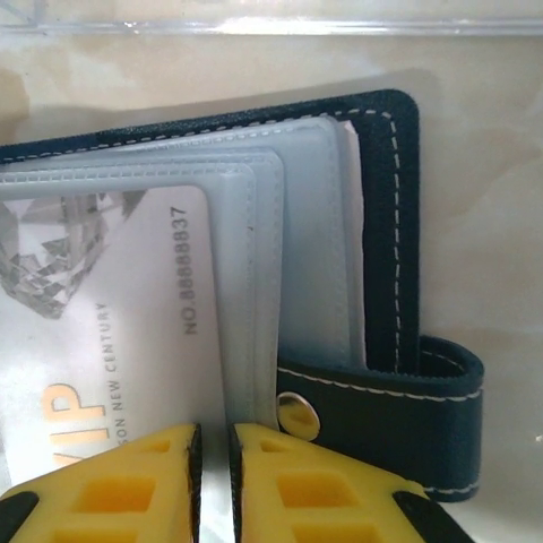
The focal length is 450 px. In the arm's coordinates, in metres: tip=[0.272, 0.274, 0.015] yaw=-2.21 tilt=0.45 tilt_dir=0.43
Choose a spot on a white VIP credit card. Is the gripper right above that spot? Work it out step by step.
White VIP credit card: at (80, 341)
Where the gripper would land: (218, 444)
Gap right in the picture ≈ -0.024 m
Gap up in the picture ≈ 0.024 m
Picture right, in the arm's axes = (cos(yaw), sin(yaw)) = (cos(-2.21), sin(-2.21)) = (-0.597, -0.803)
Picture up, in the arm's axes = (-sin(yaw), cos(yaw)) = (0.803, -0.597)
Move = gap right × picture right + gap up × picture up = -0.024 × (-0.597, -0.803) + 0.024 × (0.803, -0.597) = (0.034, 0.005) m
Target = tip + move = (0.272, 0.274) + (0.034, 0.005) = (0.306, 0.279) m
Length of the move = √(0.034² + 0.005²) = 0.034 m
Lined up (within 0.02 m)? 0.034 ≥ 0.02, so no
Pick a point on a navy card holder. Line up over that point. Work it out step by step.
Navy card holder: at (385, 226)
Where the gripper would land: (218, 444)
Gap right in the picture ≈ 0.030 m
Gap up in the picture ≈ 0.047 m
Picture right, in the arm's axes = (cos(yaw), sin(yaw)) = (cos(-2.21), sin(-2.21)) = (-0.597, -0.803)
Picture up, in the arm's axes = (-sin(yaw), cos(yaw)) = (0.803, -0.597)
Move = gap right × picture right + gap up × picture up = 0.030 × (-0.597, -0.803) + 0.047 × (0.803, -0.597) = (0.020, -0.052) m
Target = tip + move = (0.272, 0.274) + (0.020, -0.052) = (0.292, 0.222) m
Length of the move = √(0.020² + (-0.052)²) = 0.056 m
Lined up before moving (within 0.02 m)? 0.056 ≥ 0.02, so no
